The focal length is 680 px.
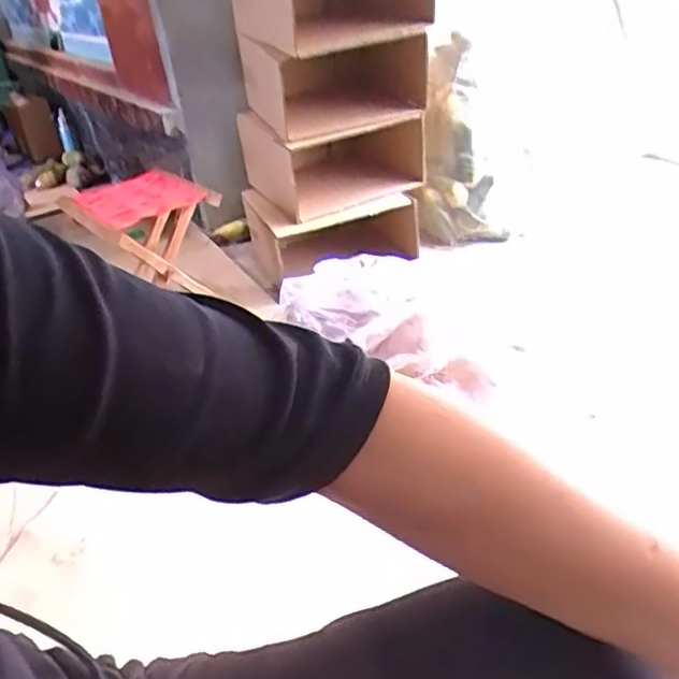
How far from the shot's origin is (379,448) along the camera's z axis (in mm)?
306

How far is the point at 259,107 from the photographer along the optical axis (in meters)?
1.740

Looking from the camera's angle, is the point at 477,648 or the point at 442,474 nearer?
the point at 442,474

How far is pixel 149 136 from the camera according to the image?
2.407m

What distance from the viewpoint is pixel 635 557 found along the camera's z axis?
0.274 metres

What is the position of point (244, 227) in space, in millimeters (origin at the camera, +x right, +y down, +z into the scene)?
(-285, -337, 2030)

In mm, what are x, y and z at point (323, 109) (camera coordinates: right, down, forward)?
(-42, -628, 1847)

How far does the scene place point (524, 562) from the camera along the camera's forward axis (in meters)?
0.287

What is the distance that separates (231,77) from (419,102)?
0.514 metres

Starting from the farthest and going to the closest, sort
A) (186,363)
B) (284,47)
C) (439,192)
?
(439,192), (284,47), (186,363)

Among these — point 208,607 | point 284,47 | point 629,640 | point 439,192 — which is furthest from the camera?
point 439,192

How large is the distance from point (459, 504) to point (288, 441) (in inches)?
3.08

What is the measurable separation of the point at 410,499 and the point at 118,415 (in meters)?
0.130

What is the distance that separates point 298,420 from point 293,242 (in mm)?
1423

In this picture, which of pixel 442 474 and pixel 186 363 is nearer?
pixel 186 363

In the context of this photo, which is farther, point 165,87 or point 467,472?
point 165,87

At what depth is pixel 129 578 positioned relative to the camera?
0.629m

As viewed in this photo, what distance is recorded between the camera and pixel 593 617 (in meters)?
0.291

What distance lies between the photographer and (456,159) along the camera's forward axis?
1836 millimetres

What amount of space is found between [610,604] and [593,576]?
14 millimetres

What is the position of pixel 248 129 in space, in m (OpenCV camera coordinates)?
(-0.247, -0.572, 1.844)

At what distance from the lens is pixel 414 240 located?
168.0cm

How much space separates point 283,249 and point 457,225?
528mm
